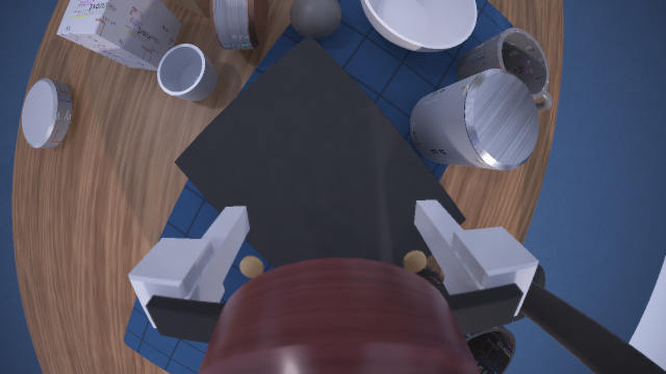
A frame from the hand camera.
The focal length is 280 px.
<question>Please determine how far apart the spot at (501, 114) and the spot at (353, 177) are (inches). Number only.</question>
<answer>4.5</answer>
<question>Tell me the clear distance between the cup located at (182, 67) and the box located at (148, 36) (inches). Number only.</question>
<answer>0.7</answer>
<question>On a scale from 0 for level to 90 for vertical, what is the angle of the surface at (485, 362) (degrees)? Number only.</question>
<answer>88</answer>
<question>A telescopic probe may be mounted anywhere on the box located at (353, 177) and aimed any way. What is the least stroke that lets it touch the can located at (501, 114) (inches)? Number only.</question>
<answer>0.9</answer>
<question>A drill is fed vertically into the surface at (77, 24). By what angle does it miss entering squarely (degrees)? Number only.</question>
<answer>0</answer>
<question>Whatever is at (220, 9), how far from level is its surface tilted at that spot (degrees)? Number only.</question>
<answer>35</answer>
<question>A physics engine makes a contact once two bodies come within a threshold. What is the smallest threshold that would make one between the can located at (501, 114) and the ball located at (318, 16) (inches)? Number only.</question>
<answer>4.2</answer>
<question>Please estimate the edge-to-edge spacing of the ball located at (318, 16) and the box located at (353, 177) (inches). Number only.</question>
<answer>0.7</answer>
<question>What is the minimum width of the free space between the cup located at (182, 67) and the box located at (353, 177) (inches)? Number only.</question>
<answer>1.6</answer>
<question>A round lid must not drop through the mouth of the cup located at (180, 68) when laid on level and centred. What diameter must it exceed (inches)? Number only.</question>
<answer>1.6</answer>
